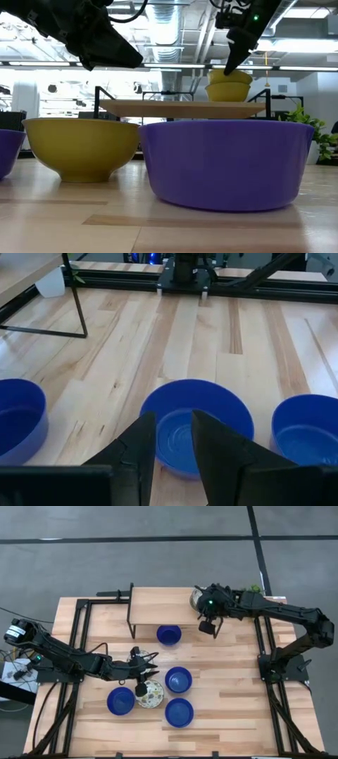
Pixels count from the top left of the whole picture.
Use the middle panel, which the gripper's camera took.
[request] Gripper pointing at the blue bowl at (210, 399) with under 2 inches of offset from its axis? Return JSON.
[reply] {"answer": false}
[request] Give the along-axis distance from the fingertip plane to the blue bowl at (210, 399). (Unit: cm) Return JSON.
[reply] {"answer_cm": 16.7}
